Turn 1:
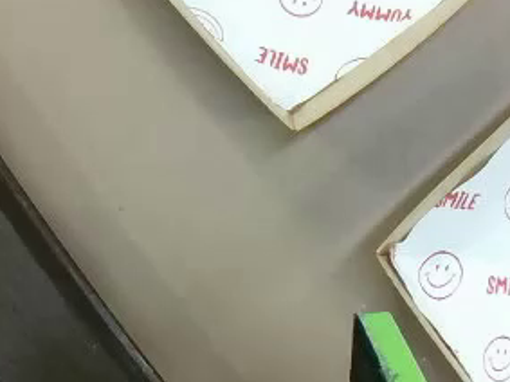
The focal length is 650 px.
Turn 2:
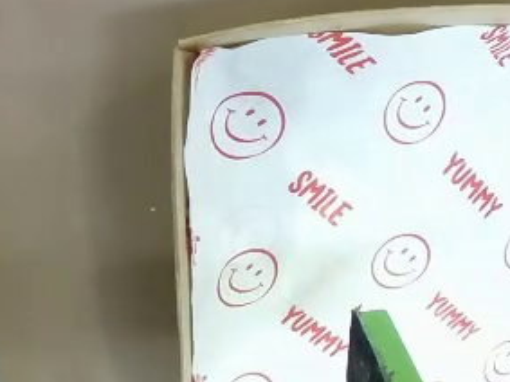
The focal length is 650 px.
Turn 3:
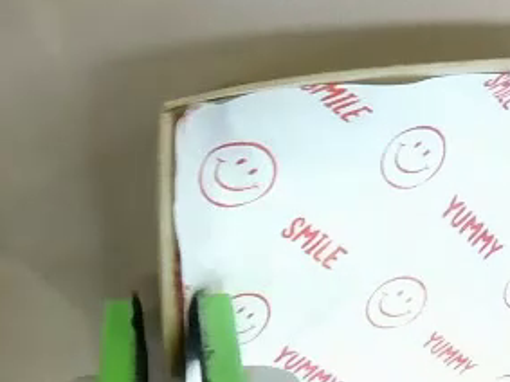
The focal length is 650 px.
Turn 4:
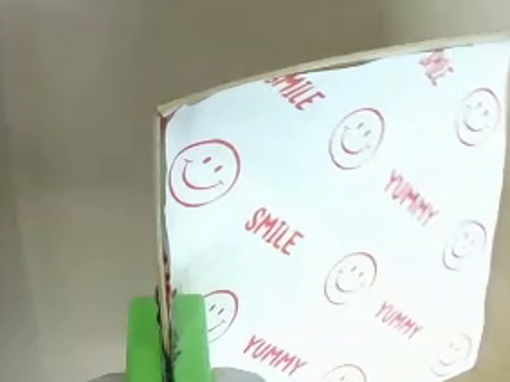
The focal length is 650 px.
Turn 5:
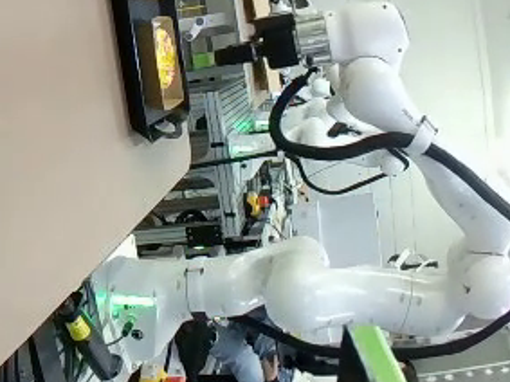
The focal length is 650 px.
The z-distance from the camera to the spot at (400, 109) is 101 centimeters.
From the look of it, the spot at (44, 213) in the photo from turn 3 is 15 centimeters from the camera.
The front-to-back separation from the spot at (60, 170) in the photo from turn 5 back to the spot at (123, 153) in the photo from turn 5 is 21 centimeters.
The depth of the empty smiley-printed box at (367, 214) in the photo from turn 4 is 16 centimeters.
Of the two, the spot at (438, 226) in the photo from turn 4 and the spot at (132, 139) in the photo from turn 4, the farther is the spot at (132, 139) in the photo from turn 4.
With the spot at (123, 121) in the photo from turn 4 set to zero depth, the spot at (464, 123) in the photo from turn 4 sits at -6 centimeters.
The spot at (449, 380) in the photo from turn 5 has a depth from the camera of 459 centimeters.
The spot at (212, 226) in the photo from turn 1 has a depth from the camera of 25 centimeters.
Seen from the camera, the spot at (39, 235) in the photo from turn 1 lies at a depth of 24 centimeters.
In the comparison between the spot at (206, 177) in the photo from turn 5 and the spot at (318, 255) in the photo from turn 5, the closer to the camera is the spot at (318, 255) in the photo from turn 5.
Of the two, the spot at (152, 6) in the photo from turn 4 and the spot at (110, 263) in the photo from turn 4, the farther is the spot at (110, 263) in the photo from turn 4.
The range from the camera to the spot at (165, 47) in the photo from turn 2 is 15 centimeters.
